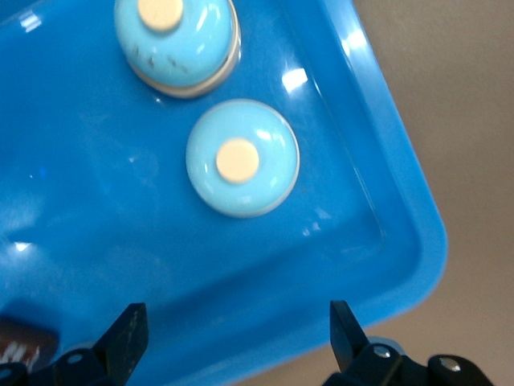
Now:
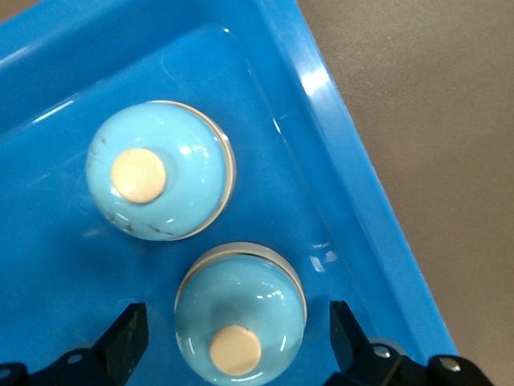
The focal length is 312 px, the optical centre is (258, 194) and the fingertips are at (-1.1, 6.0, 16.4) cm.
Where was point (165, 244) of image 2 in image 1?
[177, 102]
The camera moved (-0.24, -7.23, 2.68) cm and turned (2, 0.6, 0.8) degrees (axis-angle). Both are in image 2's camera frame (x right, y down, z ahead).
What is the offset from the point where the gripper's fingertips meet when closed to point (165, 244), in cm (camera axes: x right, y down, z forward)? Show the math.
In image 1: (177, 102)
Lens distortion: small
Corrected for the turn = (177, 102) rotated by (-2, -0.6, -0.8) degrees = (173, 115)
Disparity in y = 115 − 244 = -129 px
Pixels from centre = 115 − 194 = -79 px
Depth = (focal length × move down − pixels from centre × move ahead) / disparity = (312 × (-7.23) − (-79) × 2.68) / (-129) = (-2255.76 − (-211.72)) / (-129) = -2044.04 / (-129) = 15.8 cm
Right of the camera = (x − centre x) × depth / focal length = (165 − 258) × 15.8 / 312 = -4.7 cm
Down from the camera = (y − centre y) × depth / focal length = (244 − 194) × 15.8 / 312 = 2.5 cm
From the fingertips = (right, down, depth) − fingertips = (-4.7, 2.5, 15.8) − (-1.1, 6.0, 16.4) = (-3.6, -3.5, -0.6) cm
Between the fingers? no
